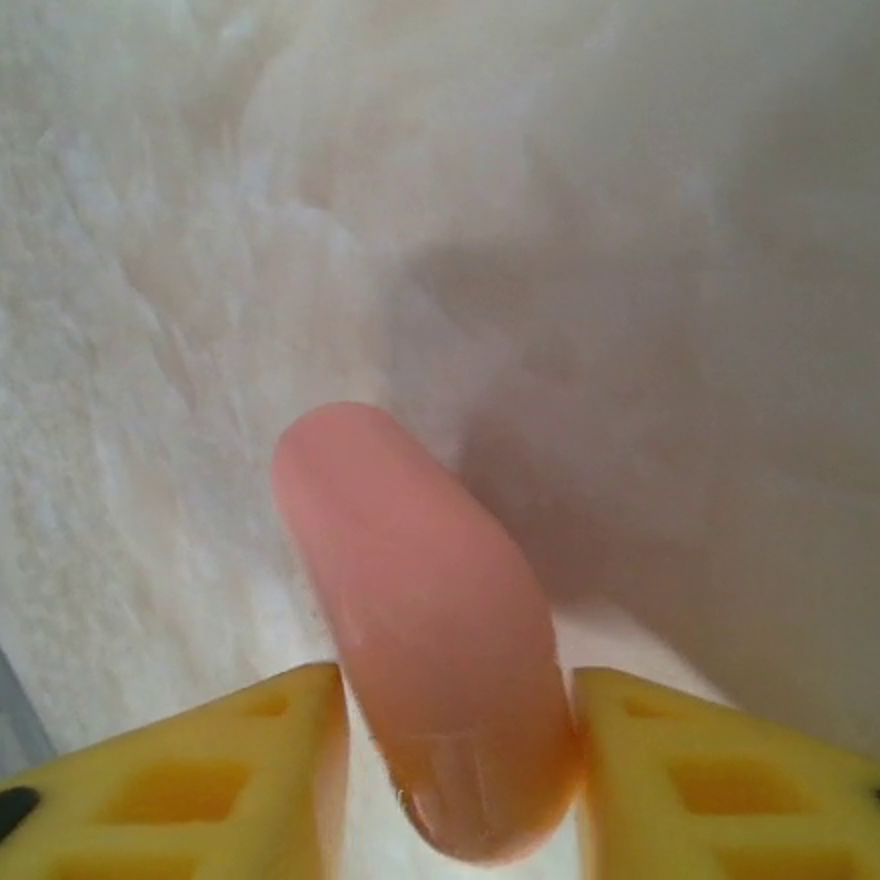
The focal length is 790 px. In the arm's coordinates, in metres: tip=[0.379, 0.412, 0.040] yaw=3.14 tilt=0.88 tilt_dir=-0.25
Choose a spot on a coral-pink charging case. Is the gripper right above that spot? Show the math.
Coral-pink charging case: pixel (413, 603)
Spot straight below the gripper: (461, 705)
Error right in the image ~ 0.004 m
Error up in the image ~ 0.020 m
Image right, in the arm's axes = (cos(yaw), sin(yaw)) = (cos(3.14), sin(3.14)) = (-1.000, 0.002)
Image up, in the arm's axes = (-sin(yaw), cos(yaw)) = (-0.002, -1.000)
Move = error right * image right + error up * image up = 0.004 * (-1.000, 0.002) + 0.020 * (-0.002, -1.000) = (-0.004, -0.020) m
Goal = tip + move = (0.379, 0.412) + (-0.004, -0.020) = (0.375, 0.392) m
Length of the move = sqrt((-0.004)**2 + (-0.020)**2) = 0.02040 m
Lined up (within 0.02 m)? 0.02040 >= 0.02, so no
